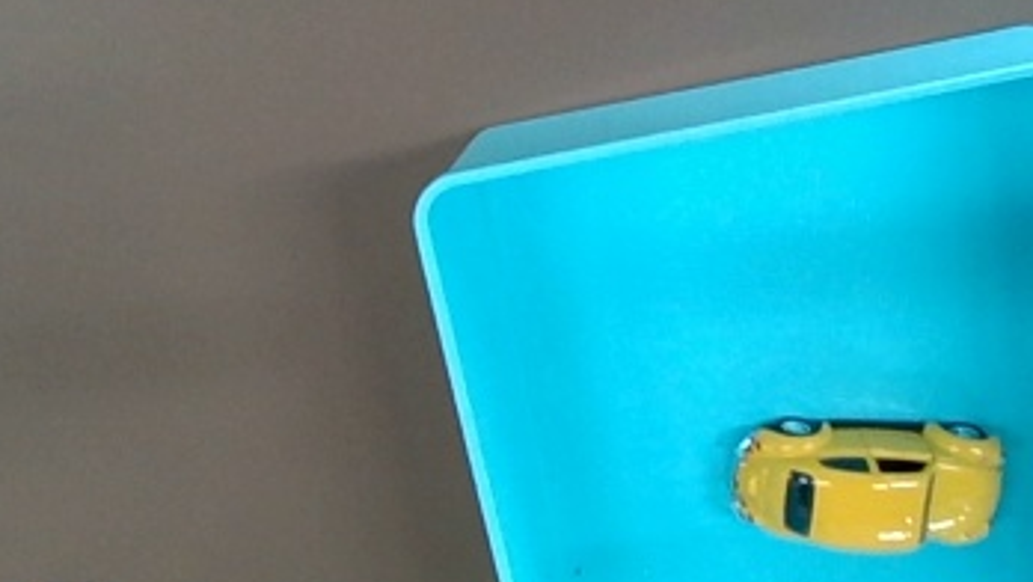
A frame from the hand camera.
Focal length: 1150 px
Check whether the width of the yellow beetle car is under 3 cm. Answer: Nope
what length is the yellow beetle car
Report lengths in centimetres. Just the number. Answer: 10.3
